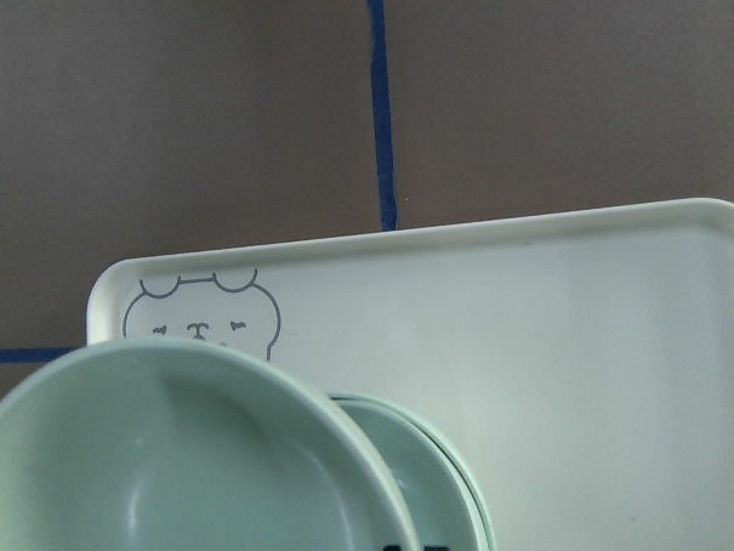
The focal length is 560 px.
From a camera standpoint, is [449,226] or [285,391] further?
[449,226]

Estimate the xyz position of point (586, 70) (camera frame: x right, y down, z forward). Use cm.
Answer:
(11.1, -10.4, 28.4)

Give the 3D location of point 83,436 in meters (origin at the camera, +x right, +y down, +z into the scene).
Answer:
(-0.096, 0.054, 0.189)

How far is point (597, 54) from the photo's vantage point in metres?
0.283

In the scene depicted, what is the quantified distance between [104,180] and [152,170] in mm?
40

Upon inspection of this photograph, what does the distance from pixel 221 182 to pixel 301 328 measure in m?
0.107

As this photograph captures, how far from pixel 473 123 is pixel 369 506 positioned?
20.3 cm

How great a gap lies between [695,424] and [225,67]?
1.080 ft

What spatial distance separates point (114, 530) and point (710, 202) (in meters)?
0.283

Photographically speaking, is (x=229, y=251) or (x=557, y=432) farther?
(x=229, y=251)

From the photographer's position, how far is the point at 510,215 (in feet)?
0.955

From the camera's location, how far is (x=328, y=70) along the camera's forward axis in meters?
0.332

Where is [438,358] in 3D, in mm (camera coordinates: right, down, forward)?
(38, 44, 296)

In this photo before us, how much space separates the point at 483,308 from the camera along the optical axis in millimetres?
290

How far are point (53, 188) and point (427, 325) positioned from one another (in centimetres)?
28.7

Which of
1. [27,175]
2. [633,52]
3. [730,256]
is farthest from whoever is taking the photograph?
[27,175]

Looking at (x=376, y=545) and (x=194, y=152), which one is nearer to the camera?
(x=376, y=545)

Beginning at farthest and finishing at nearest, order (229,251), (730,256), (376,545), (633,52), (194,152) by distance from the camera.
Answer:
(194,152)
(229,251)
(633,52)
(730,256)
(376,545)

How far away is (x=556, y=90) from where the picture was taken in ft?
0.946

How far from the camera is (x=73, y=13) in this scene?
1.328 ft

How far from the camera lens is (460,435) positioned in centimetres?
28.9

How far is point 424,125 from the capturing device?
0.310m

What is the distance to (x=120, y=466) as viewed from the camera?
19.5cm
